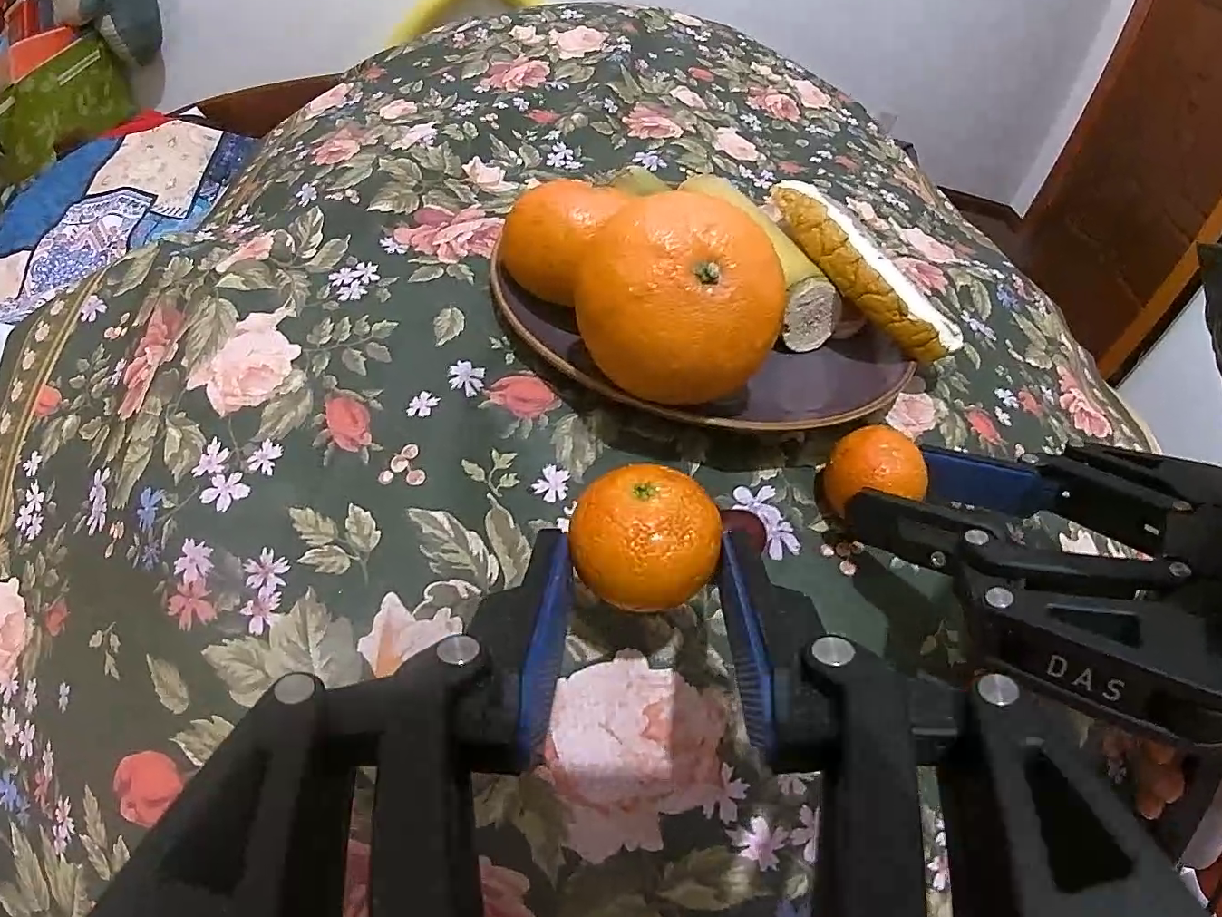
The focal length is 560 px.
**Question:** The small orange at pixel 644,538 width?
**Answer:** 3.1 centimeters or so.

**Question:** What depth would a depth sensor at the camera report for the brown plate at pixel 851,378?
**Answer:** Roughly 22.0 centimeters from the viewpoint.

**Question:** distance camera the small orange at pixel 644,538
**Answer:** Estimated at 10.8 centimeters.

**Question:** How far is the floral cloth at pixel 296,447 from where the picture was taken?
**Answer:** Looks like 14.8 centimeters.

